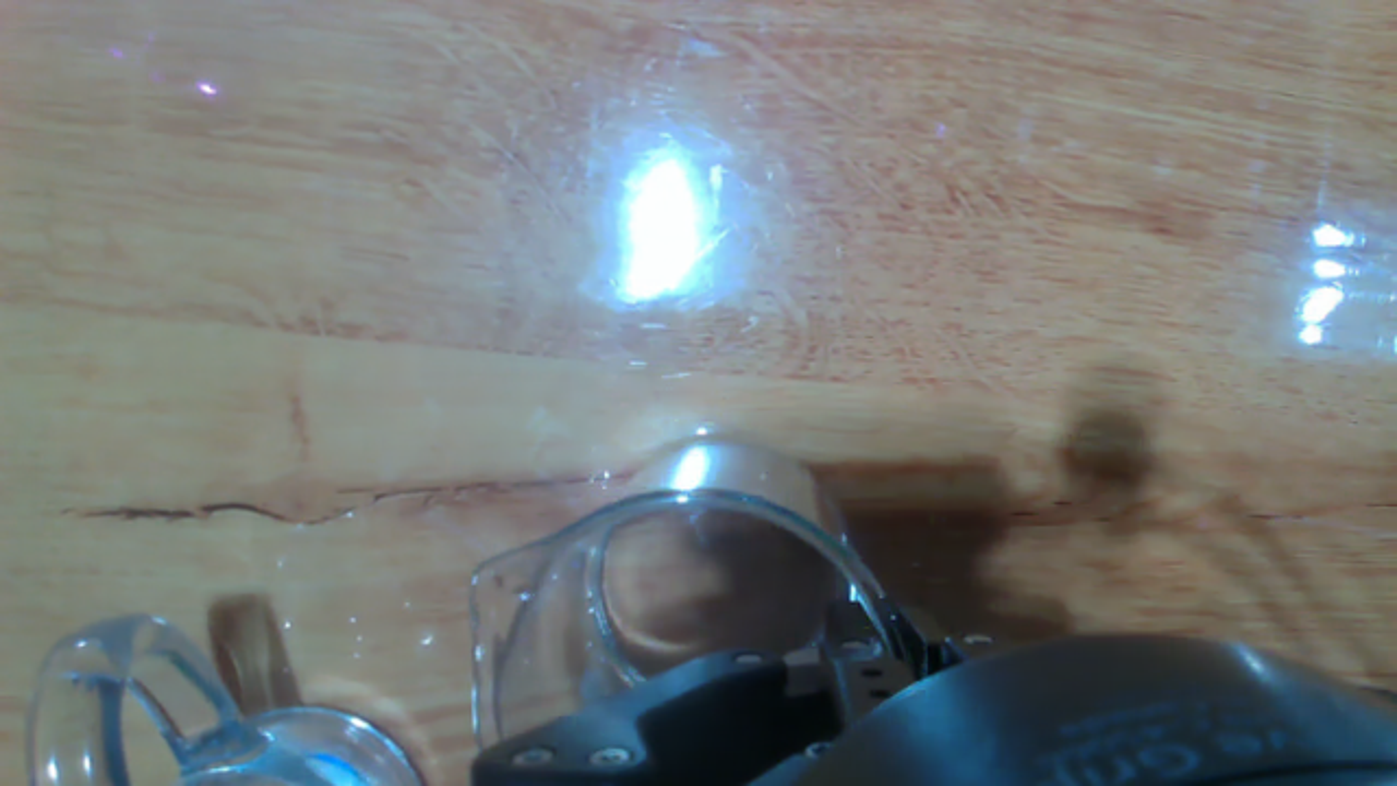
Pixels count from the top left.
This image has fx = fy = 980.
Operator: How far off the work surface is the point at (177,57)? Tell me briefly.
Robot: It's 0.000 m up.
